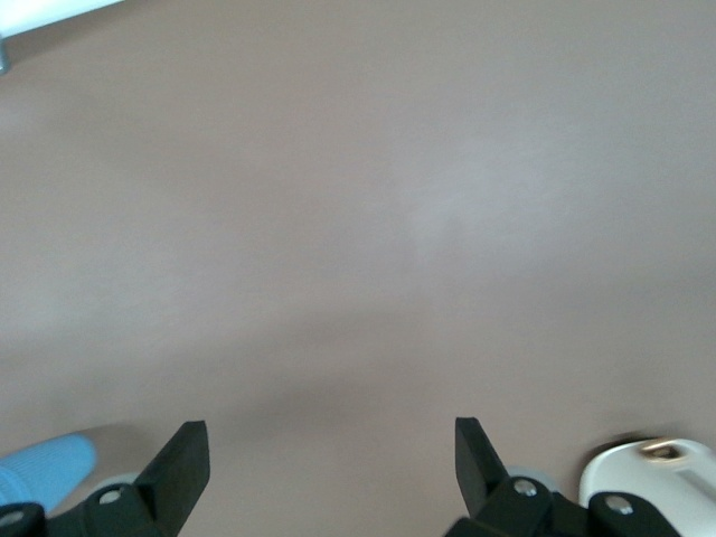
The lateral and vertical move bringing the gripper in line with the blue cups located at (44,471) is 0.311 metres to the left and 0.177 metres down.
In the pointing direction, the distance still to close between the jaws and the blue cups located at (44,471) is 0.259 metres.
